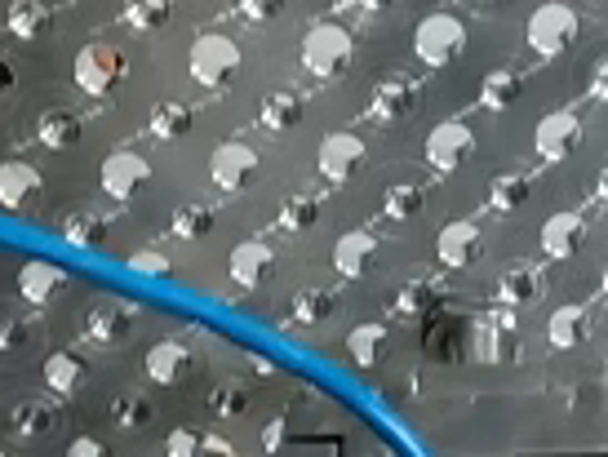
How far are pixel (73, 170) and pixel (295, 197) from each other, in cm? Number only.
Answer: 4.0
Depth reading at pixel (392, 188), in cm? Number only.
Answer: 24.9
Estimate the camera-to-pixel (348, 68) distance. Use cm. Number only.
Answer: 24.0
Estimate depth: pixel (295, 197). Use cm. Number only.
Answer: 25.2
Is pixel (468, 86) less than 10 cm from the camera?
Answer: Nope
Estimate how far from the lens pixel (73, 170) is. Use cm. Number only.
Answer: 25.3
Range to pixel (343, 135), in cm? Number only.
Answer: 24.6
